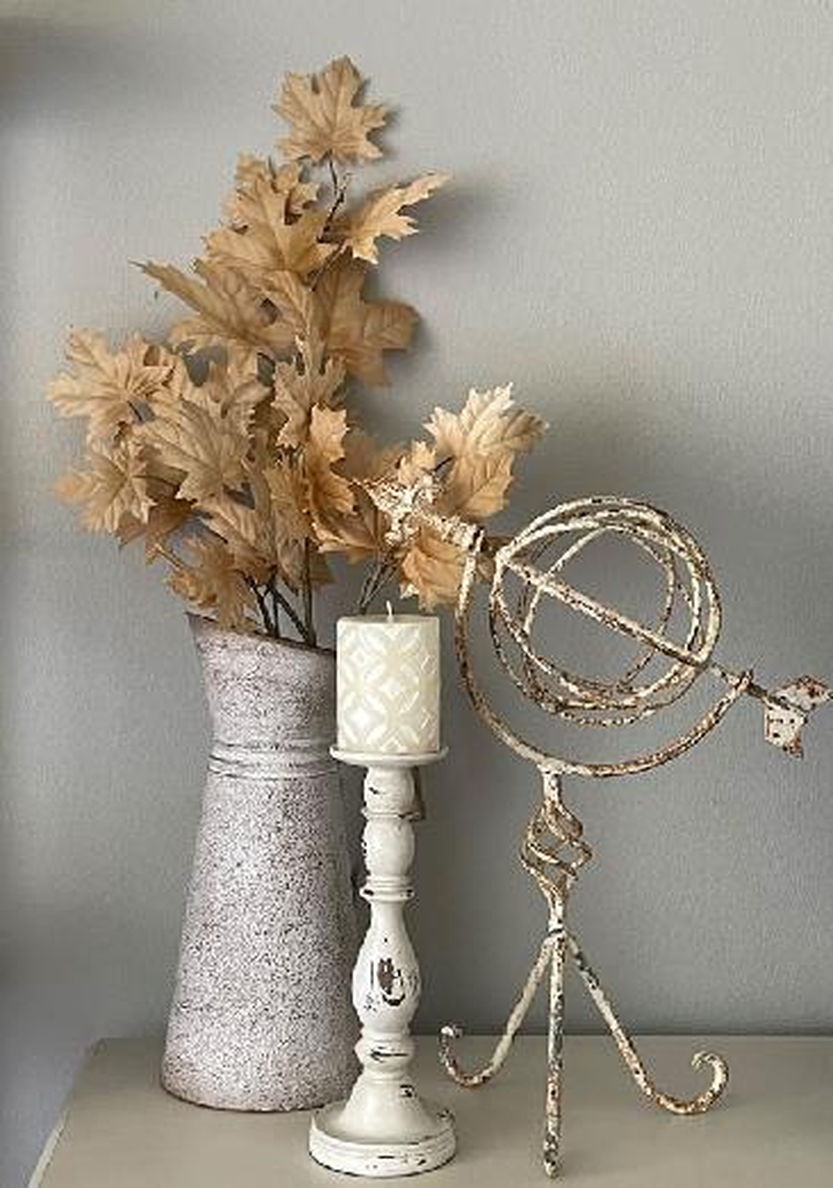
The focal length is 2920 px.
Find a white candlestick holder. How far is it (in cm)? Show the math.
Pixel: (383, 1000)
Edges: (378, 1177), (388, 759)
Size in the image = √((388 − 378)² + (1177 − 759)²) = 418 px
Real size ≈ 27.6 cm
Depth = focal length × real size / size in the image = 2920 × 27.6 / 418 = 192.8 cm
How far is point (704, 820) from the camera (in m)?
2.19
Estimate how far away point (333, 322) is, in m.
2.12
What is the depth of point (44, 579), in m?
2.16
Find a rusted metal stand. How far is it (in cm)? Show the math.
Pixel: (558, 879)
Edges: (545, 770), (554, 1175)
Size in the image = √((554 − 545)² + (1175 − 770)²) = 405 px
Real size ≈ 27.2 cm
Depth = focal length × real size / size in the image = 2920 × 27.2 / 405 = 196.1 cm
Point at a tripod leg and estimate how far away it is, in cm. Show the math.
Pixel: (556, 1041)
Edges: (551, 1177), (558, 897)
Size in the image = √((558 − 551)² + (1177 − 897)²) = 280 px
Real size ≈ 18.4 cm
Depth = focal length × real size / size in the image = 2920 × 18.4 / 280 = 191.9 cm
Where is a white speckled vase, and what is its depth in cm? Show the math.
Pixel: (267, 893)
Edges: (262, 1107), (267, 638)
Size in the image = √((267 − 262)² + (1107 − 638)²) = 469 px
Real size ≈ 32.3 cm
Depth = focal length × real size / size in the image = 2920 × 32.3 / 469 = 201.1 cm
